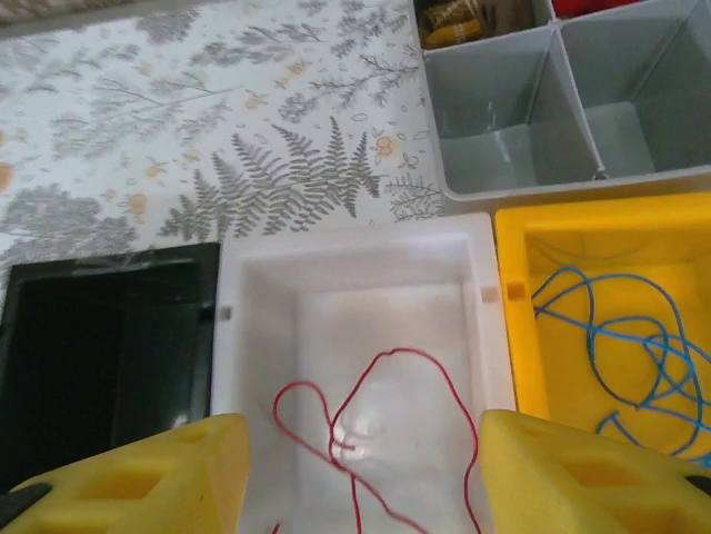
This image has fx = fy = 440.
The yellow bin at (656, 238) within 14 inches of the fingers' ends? Yes
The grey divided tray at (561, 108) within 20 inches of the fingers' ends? Yes
